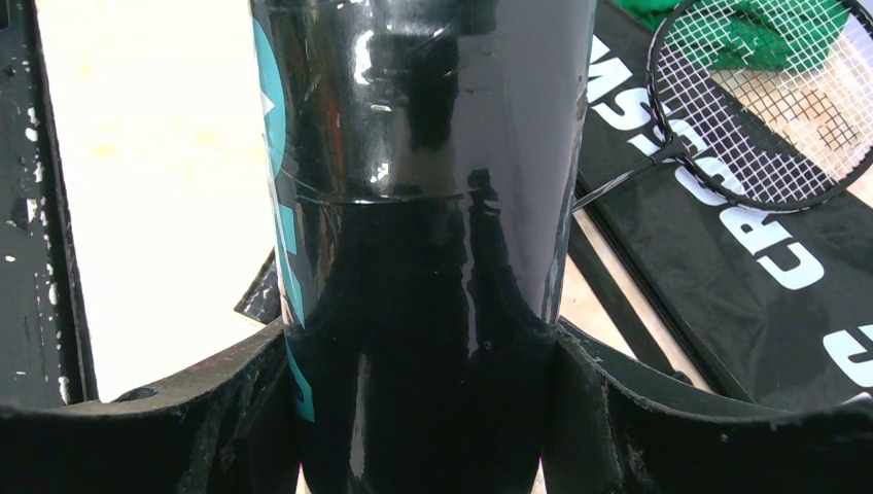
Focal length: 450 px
Where does the racket sit laterally compared with the fingertips?
[A] left 28 centimetres [B] right 28 centimetres
-> [B]
From the fingertips, how far forward (along the gripper axis) is the racket?
[A] 57 centimetres [B] 28 centimetres
-> [B]
